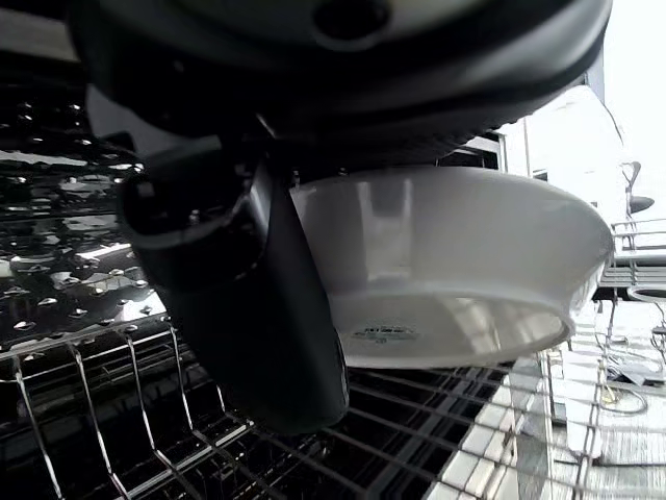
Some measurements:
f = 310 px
Operator: Can you tell how far the spot at x=491, y=306 is from the camera?
Robot: 116 mm
Operator: Is the spot at x=255, y=398 less than 40 mm out from the lens?
Robot: no
Operator: Which has the lower depth value, the spot at x=417, y=180 or the spot at x=168, y=217?
Robot: the spot at x=168, y=217
Operator: In this picture, how far from the camera is the spot at x=489, y=267?
Robot: 98 mm
Operator: how far between the spot at x=168, y=217 and the spot at x=491, y=306
Robot: 109 mm
